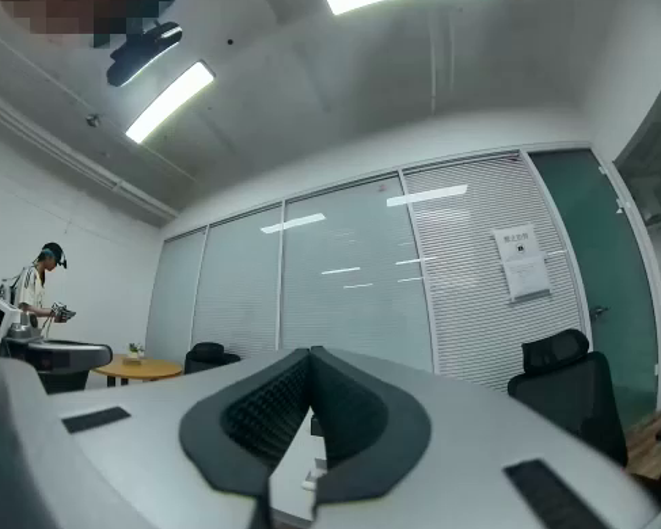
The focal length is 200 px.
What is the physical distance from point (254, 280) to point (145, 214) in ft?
7.745

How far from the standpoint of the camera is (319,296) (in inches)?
59.19

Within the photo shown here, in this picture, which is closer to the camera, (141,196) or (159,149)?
(141,196)

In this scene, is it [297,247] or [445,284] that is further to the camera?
[297,247]

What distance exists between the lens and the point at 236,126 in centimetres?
217.5

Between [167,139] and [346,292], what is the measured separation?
328.2 cm

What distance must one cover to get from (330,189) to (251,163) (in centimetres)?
124.4

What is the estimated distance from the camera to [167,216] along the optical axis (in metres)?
2.459

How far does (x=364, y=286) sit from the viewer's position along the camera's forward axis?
1420mm

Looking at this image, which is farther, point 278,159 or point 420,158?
point 278,159

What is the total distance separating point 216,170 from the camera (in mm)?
2489

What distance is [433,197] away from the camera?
4.658ft

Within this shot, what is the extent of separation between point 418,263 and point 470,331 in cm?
53.6

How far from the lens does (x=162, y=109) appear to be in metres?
1.127

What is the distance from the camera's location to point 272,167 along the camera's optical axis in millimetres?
2081

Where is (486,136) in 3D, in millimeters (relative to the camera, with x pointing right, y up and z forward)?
(1379, 1065, 1371)

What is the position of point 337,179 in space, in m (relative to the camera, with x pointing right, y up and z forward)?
(0.070, 0.752, 1.735)

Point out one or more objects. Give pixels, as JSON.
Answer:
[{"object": "person", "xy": [41, 284]}]
